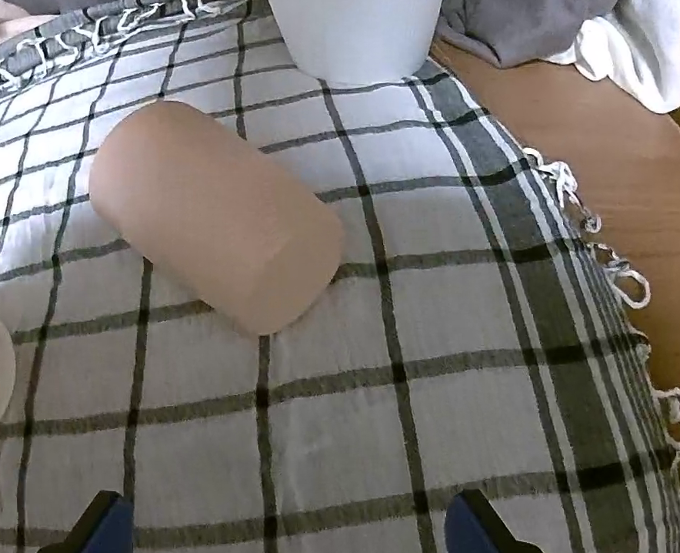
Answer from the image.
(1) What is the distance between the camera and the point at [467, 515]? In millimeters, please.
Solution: ~92mm
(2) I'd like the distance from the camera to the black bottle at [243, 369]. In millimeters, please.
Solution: I can't see the black bottle here.
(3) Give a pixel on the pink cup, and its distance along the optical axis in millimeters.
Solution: [216, 218], 171mm
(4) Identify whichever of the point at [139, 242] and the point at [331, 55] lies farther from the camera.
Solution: The point at [331, 55]
